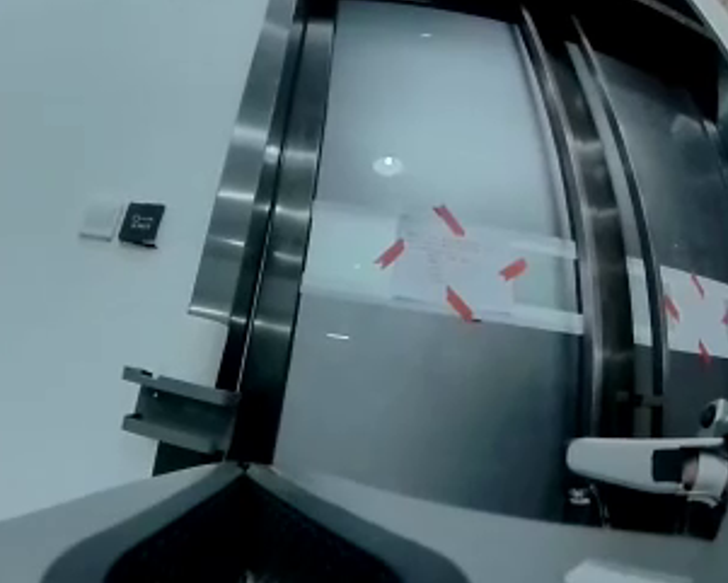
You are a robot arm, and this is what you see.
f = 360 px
If you measured straight from the point at 506,378 to the point at 204,64 with a ruler, what would you get, in cm?
105.5
Find the distance between the point at 204,64 and the camera. [cm]
76.7
What's the camera's distance to the point at 172,395, in cm?
51.2
Which is nearer to us in this shot, the point at 393,59 or the point at 506,378?
point at 506,378
Is the camera more than 76 cm away from the point at 359,27? Write 1 for yes and 0 for no.
1
What's the depth to the point at 451,226, in cm?
94.8
What distance is the point at 289,148 from the camera at, in cm?
93.0
Q: distance between the point at 393,59 and the point at 359,27, in cm?
19.1
